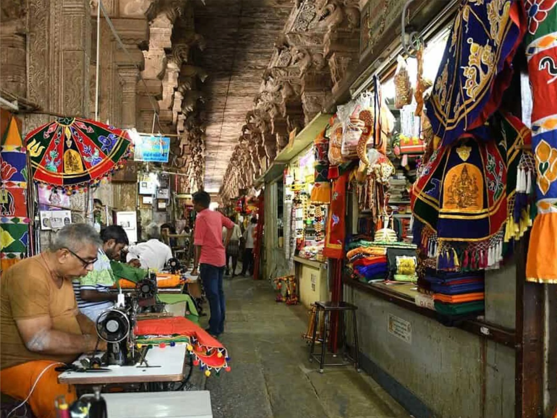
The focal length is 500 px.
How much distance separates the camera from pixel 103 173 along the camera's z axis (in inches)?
191

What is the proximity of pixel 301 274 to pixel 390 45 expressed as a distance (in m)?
6.48

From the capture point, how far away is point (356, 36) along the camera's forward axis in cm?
668

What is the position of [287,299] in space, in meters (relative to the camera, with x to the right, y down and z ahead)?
(0.19, 1.89, 10.60)

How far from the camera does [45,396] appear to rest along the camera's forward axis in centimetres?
268

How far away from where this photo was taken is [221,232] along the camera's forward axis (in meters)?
7.15

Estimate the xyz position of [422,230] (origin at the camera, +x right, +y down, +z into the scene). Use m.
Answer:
(1.01, 0.15, 3.54)

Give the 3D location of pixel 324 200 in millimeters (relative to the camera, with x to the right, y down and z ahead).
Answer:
(616, -116, 6738)

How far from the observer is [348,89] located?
19.1 feet

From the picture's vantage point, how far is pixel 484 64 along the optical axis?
8.91ft

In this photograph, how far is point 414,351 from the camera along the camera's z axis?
4312 mm

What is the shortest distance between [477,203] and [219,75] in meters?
13.5

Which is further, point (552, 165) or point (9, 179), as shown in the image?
point (9, 179)

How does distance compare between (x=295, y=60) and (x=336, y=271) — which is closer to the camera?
(x=336, y=271)

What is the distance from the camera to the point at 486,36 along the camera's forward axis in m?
2.73

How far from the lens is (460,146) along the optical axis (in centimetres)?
309

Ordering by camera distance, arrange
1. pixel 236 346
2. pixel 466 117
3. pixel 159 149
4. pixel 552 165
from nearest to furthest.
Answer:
pixel 552 165, pixel 466 117, pixel 236 346, pixel 159 149

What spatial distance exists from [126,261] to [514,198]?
5875 mm

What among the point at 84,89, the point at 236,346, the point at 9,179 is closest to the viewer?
the point at 9,179

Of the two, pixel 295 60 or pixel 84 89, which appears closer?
pixel 84 89

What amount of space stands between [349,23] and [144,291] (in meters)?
4.33

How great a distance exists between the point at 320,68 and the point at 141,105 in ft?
15.9

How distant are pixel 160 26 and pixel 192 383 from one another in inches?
306
